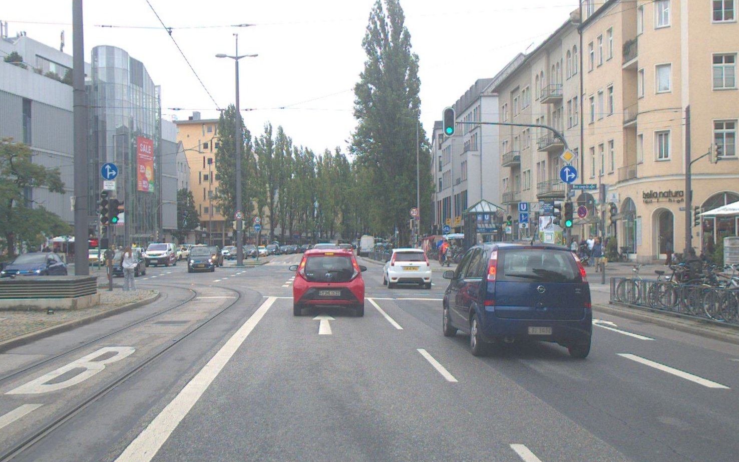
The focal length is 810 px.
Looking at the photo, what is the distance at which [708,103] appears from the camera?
4912 cm

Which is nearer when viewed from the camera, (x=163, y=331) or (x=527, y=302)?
(x=527, y=302)

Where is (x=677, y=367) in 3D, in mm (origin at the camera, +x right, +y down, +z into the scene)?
(4080, 1728, 10883)

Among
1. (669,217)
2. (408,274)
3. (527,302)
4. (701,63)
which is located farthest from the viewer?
(669,217)

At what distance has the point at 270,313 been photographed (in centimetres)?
1830

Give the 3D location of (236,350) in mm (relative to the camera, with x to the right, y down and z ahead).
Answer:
(-1964, 1673, 11812)

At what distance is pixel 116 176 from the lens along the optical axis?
93.0 ft

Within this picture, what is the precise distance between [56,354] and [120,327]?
148 inches

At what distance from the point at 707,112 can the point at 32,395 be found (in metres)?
48.0

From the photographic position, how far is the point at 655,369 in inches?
417

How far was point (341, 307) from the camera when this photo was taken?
17.6 m

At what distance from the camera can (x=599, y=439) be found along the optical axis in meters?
6.57

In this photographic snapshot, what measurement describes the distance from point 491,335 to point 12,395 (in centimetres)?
613

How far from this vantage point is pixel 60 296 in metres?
17.8

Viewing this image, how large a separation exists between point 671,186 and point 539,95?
2832 cm

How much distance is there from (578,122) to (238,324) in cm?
5398

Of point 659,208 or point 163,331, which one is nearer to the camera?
point 163,331

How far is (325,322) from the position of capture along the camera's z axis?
16.3 meters

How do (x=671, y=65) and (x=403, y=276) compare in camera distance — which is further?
(x=671, y=65)

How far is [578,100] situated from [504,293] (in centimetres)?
5690

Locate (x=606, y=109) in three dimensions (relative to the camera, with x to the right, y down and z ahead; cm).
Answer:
(1690, -823, 5876)

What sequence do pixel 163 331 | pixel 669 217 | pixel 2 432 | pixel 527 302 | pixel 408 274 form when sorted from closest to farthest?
1. pixel 2 432
2. pixel 527 302
3. pixel 163 331
4. pixel 408 274
5. pixel 669 217

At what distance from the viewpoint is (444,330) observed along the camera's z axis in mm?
15256
